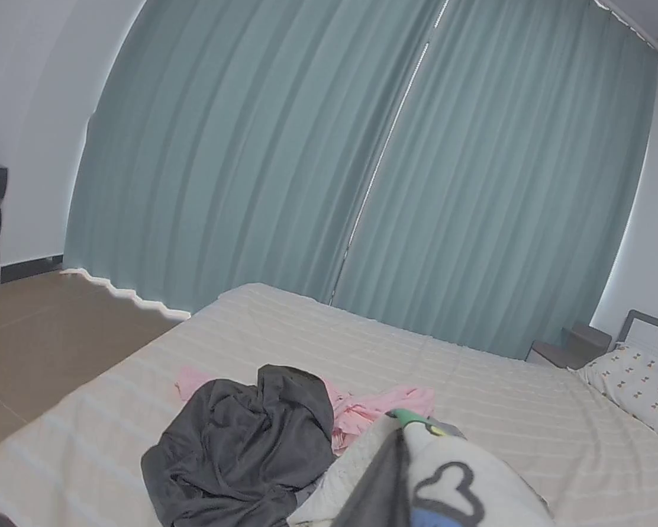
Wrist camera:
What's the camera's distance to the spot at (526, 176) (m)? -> About 1.41 metres.
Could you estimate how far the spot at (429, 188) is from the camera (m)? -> About 1.48 metres.
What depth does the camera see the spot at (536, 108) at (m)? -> About 1.34 metres.
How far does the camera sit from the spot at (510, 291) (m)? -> About 1.50 metres.
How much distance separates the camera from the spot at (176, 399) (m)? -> About 0.51 metres.
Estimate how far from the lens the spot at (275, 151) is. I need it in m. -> About 1.52 metres.
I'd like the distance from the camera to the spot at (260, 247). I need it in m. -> About 1.60 metres.
